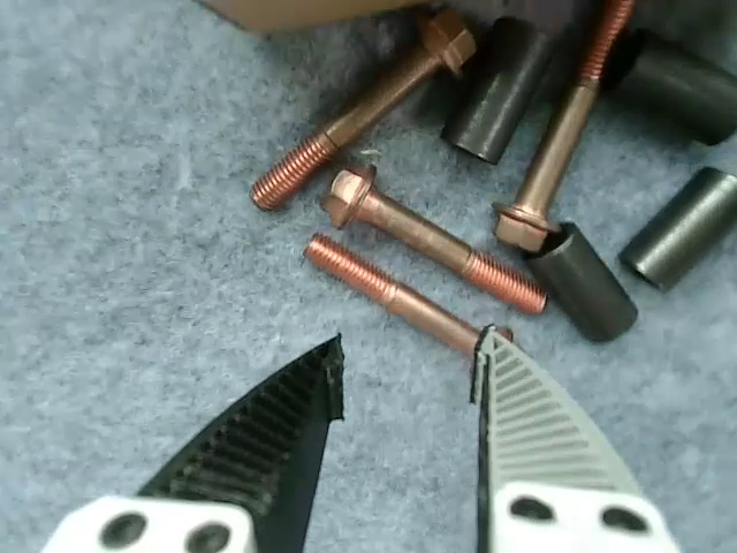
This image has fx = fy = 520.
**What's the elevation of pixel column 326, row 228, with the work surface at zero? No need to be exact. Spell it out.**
zero centimetres

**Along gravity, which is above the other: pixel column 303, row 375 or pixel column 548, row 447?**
pixel column 548, row 447

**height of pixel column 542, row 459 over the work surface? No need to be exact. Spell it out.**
eight centimetres

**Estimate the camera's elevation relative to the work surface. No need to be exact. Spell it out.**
sixteen centimetres

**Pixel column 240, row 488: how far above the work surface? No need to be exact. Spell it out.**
nine centimetres

